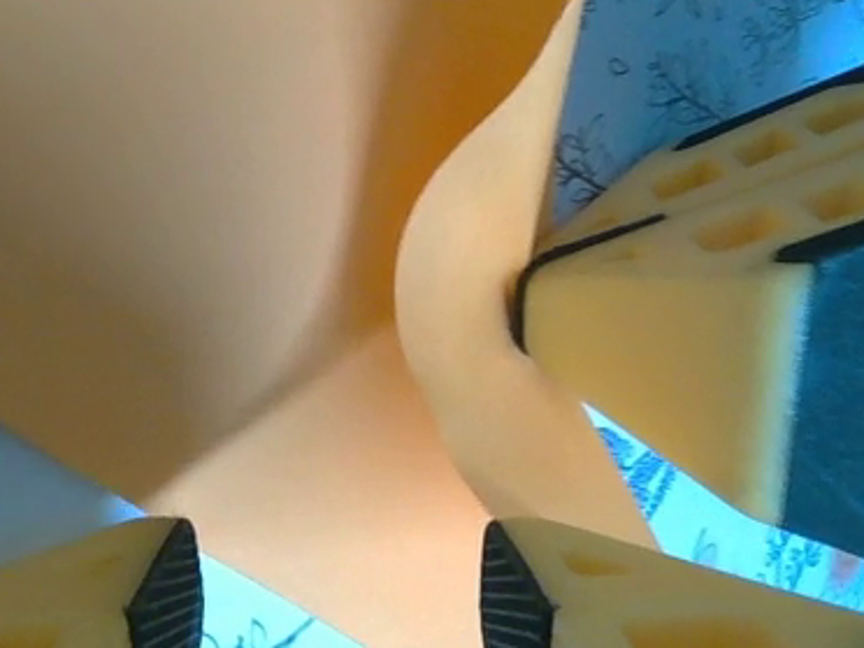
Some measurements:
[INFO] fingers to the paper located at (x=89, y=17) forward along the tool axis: 16 millimeters.
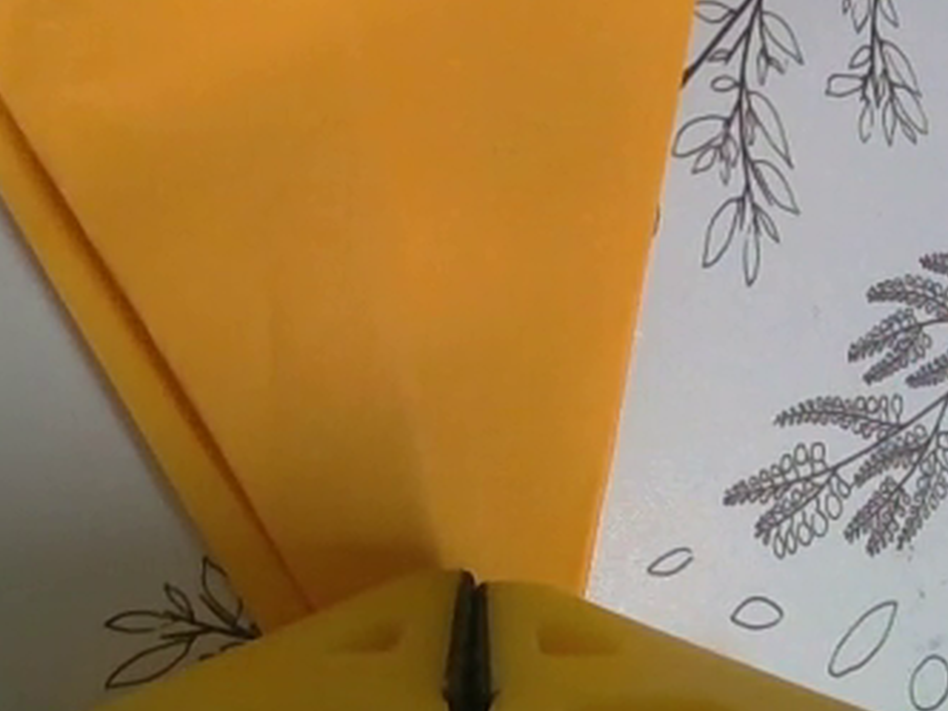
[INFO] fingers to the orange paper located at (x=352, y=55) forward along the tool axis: 23 millimeters.
